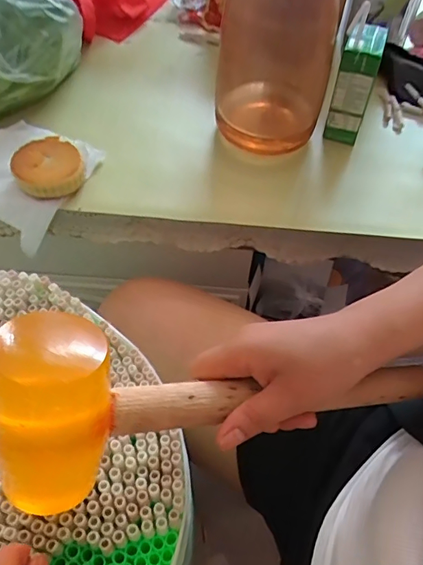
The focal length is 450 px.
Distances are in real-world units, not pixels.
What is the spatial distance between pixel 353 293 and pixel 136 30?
553 millimetres

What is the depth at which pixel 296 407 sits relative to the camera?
0.28 meters

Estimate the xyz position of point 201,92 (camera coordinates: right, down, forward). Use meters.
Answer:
(-0.013, -0.257, 0.651)

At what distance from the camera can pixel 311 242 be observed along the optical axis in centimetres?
52.1

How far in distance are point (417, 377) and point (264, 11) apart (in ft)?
1.14

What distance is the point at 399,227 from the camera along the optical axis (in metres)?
0.50

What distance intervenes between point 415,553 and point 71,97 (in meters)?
0.64

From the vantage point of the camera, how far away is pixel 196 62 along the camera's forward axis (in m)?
0.68

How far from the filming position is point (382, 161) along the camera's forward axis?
1.910 feet

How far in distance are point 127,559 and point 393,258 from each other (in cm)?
41.8

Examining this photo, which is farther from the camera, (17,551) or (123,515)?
(123,515)

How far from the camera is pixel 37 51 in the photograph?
1.797ft

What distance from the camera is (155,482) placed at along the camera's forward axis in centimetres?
30.4

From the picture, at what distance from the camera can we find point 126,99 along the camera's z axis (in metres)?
0.62

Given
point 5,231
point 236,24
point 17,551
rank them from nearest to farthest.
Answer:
point 17,551 < point 236,24 < point 5,231

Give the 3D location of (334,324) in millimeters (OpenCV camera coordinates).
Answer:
(82, 28, 297)

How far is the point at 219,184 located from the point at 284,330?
27.6cm

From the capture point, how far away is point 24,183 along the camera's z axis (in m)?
0.49

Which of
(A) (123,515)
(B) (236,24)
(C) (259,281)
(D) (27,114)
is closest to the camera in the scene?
(A) (123,515)

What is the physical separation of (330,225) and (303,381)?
0.877 feet

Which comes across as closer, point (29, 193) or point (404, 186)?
point (29, 193)

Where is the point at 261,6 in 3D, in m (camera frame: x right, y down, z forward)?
(0.047, -0.248, 0.438)

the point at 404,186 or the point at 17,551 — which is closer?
the point at 17,551
